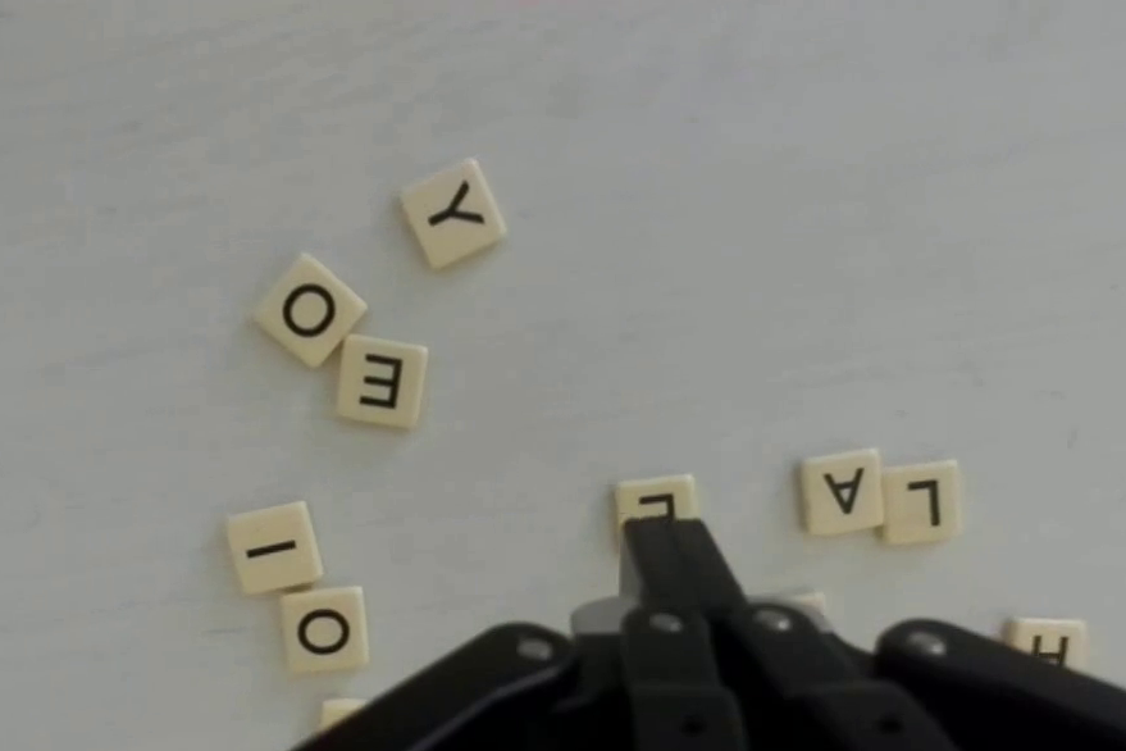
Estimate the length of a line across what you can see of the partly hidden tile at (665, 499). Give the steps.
True span ≈ 2.0 cm
Endpoints: (613, 508), (696, 495)
Span in pixels = √((696 − 613)² + (508 − 495)²) = 84 px
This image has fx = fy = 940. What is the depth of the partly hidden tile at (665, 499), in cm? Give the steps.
Distance = focal length × true span / span in pixels = 940 × 2.0 / 84 = 22.4 cm
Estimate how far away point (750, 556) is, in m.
0.23
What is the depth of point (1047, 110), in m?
0.22
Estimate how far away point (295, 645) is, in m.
0.22
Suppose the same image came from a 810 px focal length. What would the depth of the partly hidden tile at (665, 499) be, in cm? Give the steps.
Distance = focal length × true span / span in pixels = 810 × 2.0 / 84 = 19.3 cm
